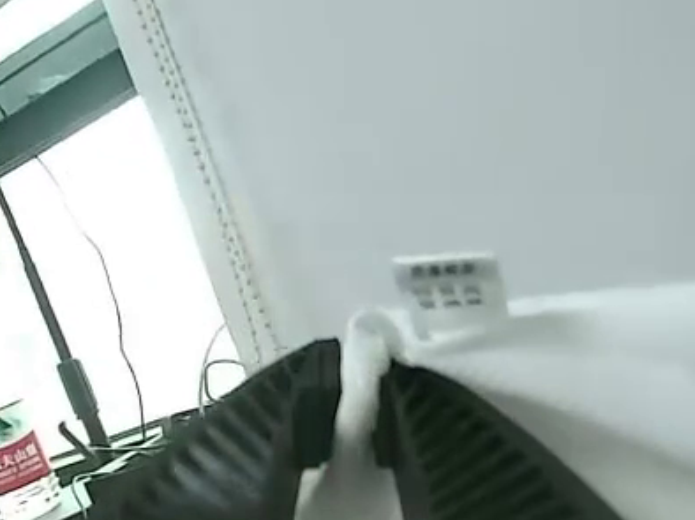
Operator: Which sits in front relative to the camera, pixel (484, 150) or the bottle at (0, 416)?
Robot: Pixel (484, 150).
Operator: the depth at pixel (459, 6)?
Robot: 55.0 centimetres.
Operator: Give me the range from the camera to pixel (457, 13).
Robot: 55.3 centimetres.
